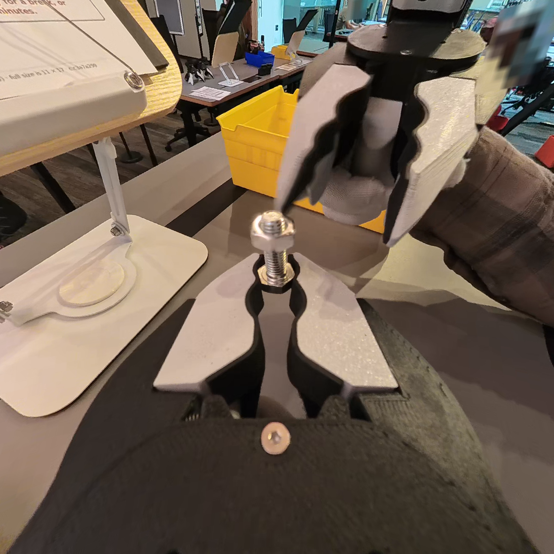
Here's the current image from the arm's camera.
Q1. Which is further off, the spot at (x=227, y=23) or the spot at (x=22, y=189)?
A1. spot at (x=22, y=189)

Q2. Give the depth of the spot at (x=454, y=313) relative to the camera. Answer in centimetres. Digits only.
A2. 27

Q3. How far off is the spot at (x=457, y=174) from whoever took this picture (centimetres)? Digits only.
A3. 12

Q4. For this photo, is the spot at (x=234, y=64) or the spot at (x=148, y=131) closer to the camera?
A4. spot at (x=234, y=64)

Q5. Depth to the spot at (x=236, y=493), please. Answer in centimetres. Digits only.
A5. 4

